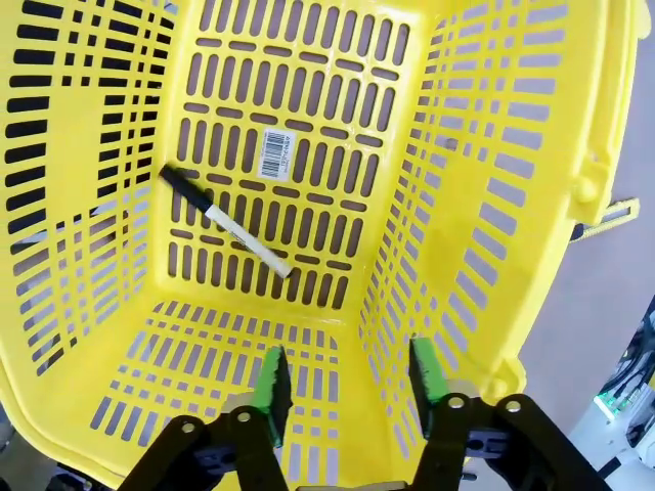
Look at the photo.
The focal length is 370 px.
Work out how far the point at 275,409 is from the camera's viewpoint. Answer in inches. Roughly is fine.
Somewhere near 4 in.

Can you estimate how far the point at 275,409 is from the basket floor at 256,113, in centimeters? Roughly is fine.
Somewhere around 23 cm.

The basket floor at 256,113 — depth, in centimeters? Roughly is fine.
That's 27 cm.

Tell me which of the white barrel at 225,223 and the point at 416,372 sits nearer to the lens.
The point at 416,372, by the look of it.

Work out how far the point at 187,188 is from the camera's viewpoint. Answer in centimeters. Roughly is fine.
Its depth is about 28 cm.

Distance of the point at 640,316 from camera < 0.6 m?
yep

